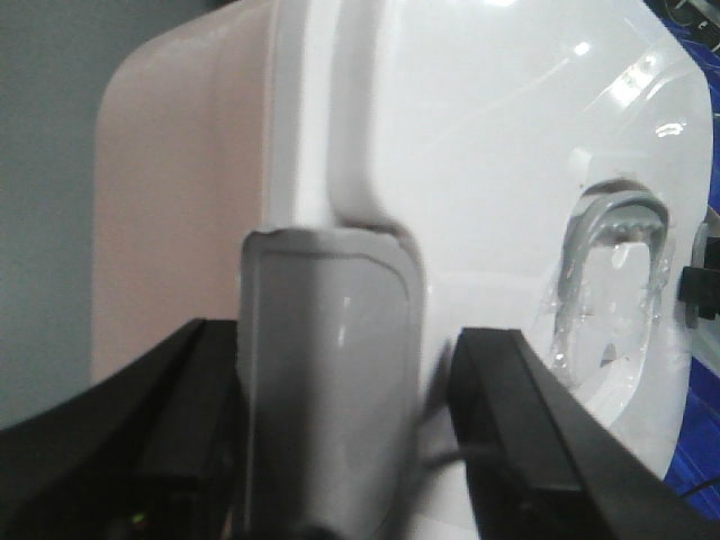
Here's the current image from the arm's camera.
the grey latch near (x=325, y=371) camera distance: 92 millimetres
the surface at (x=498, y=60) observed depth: 121 millimetres
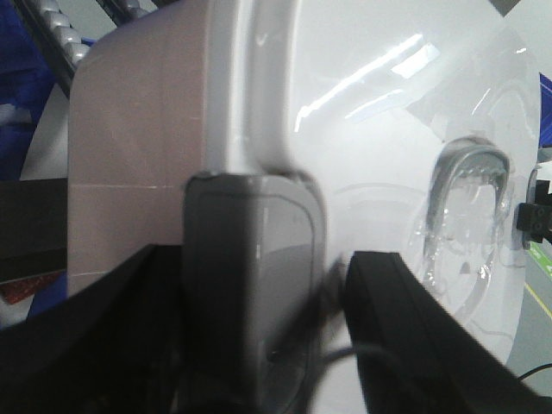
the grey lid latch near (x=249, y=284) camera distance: 87 millimetres
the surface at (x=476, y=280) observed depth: 194 millimetres
